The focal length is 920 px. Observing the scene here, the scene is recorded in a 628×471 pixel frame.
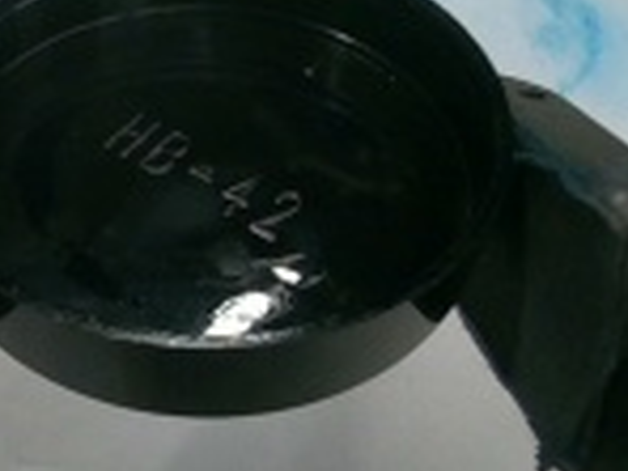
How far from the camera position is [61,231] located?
0.314 ft

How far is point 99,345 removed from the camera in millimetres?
79

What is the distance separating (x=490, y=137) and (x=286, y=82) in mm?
26

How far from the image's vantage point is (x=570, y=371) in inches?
3.56

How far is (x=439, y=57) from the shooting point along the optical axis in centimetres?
10.7

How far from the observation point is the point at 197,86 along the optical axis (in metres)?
0.110

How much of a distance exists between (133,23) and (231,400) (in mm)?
52

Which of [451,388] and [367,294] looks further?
[451,388]

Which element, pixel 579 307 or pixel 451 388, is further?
pixel 451 388

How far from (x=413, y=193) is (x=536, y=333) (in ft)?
0.063

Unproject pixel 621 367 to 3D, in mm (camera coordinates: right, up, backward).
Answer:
(26, -11, -86)

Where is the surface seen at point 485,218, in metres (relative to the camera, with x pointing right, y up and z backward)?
(0.016, 0.002, -0.093)

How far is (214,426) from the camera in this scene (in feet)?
0.464

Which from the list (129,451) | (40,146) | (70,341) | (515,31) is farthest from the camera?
(515,31)

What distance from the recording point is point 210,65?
11.2 centimetres

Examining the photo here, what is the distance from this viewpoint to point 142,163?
0.102 meters
